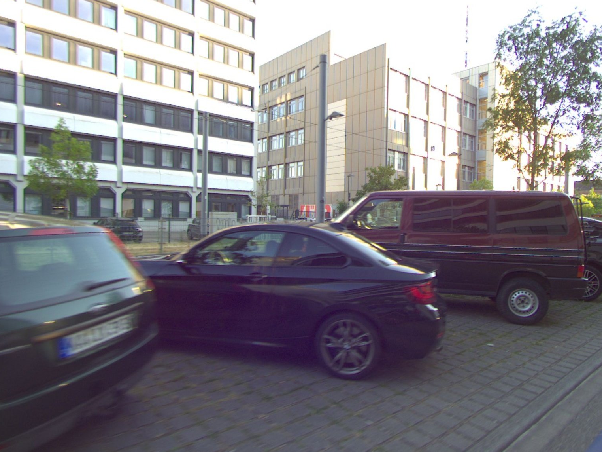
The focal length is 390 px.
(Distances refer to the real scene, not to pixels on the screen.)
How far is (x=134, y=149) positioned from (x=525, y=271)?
30.3 meters

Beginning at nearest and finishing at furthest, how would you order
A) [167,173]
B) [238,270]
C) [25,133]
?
1. [238,270]
2. [25,133]
3. [167,173]

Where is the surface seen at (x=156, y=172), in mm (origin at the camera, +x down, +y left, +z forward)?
(-4047, 11459, 31303)

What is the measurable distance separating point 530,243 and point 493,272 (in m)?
0.67

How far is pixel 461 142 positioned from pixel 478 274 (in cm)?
5647

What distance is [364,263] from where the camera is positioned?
3766mm

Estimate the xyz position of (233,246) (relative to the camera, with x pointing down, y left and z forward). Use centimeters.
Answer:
(27, 96, 555)

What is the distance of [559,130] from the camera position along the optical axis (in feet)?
33.6

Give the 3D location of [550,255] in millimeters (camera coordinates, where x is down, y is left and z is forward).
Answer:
(412, -3637, 5657)

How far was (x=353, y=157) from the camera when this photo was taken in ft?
162

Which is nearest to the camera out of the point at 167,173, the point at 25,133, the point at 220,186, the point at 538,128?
the point at 538,128

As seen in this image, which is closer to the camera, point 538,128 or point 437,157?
point 538,128

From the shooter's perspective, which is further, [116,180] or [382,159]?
[382,159]

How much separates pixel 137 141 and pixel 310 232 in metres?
30.3

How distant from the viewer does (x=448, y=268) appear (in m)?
6.04

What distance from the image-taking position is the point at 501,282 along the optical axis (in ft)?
19.1

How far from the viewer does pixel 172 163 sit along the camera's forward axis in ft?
107

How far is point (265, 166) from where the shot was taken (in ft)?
213

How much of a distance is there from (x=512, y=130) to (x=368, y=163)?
3785 centimetres

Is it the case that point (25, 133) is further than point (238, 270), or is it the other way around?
point (25, 133)

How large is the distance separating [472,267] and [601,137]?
17.0 m

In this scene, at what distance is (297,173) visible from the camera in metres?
58.5

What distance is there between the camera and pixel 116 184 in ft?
97.1
